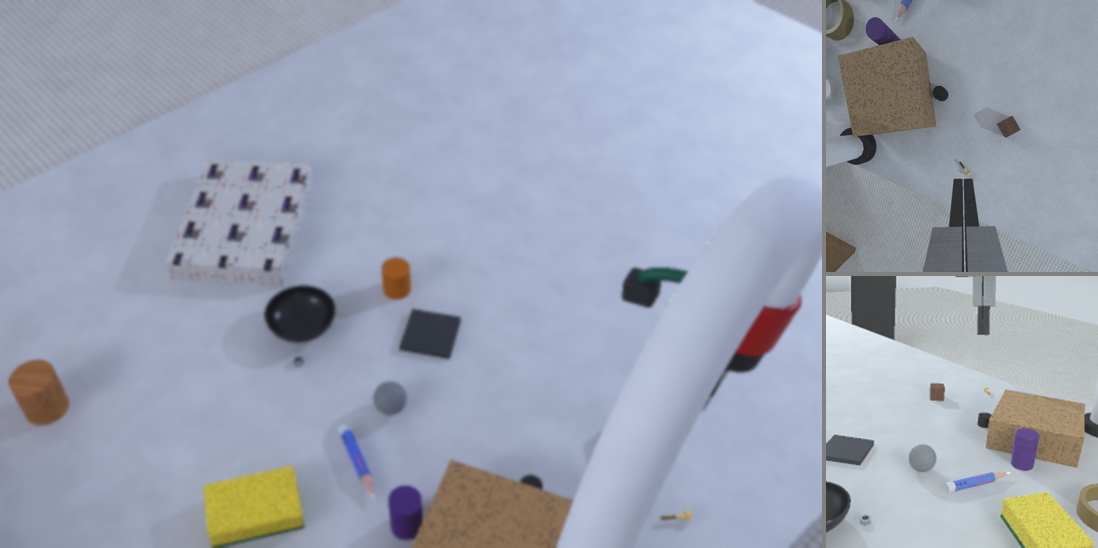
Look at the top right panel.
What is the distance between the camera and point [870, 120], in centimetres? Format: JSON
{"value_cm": 26.2}
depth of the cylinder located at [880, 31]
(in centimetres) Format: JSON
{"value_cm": 24.0}
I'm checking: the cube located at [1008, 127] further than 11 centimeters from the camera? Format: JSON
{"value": true}
